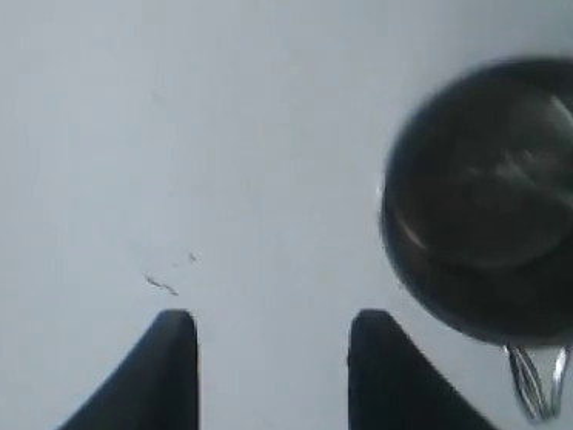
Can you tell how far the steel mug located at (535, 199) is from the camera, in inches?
Around 11.5 in.

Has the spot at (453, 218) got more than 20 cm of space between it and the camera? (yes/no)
Yes.

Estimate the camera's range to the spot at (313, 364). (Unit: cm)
Around 30.6 cm.

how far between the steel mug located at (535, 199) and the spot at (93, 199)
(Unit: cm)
Around 17.4 cm.

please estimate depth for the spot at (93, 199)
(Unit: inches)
Around 12.1 in.

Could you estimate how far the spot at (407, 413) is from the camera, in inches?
Around 3.4 in.

